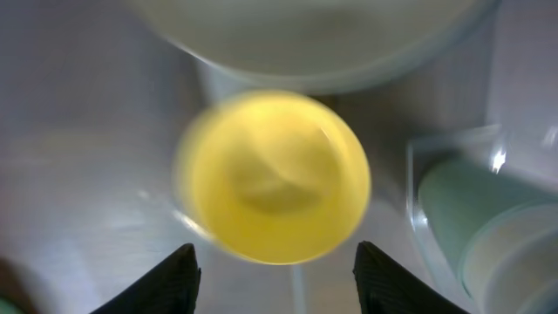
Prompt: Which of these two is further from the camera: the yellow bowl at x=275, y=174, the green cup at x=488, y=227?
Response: yellow bowl

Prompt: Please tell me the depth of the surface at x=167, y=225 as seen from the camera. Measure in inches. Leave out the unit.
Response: 10.2

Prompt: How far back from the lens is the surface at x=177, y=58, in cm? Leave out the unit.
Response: 20.5

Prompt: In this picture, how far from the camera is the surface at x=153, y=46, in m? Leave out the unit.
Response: 0.203

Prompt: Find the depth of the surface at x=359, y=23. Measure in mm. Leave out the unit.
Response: 189

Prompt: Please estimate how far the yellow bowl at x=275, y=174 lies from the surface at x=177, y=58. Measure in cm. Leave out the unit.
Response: 11.4

